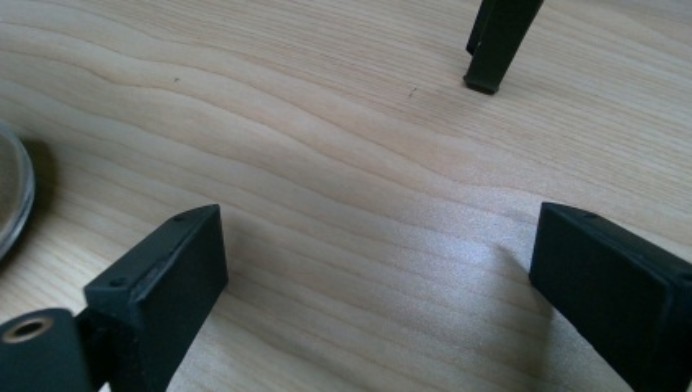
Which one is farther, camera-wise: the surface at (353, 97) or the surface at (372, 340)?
surface at (353, 97)
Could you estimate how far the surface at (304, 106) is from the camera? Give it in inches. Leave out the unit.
3.8
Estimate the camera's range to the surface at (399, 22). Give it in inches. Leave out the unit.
4.4
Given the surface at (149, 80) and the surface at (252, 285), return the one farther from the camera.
surface at (149, 80)
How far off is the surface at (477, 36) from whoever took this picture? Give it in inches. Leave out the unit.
3.5
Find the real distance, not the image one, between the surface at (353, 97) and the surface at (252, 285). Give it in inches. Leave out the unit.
2.2
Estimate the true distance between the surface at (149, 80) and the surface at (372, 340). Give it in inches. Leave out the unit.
3.6
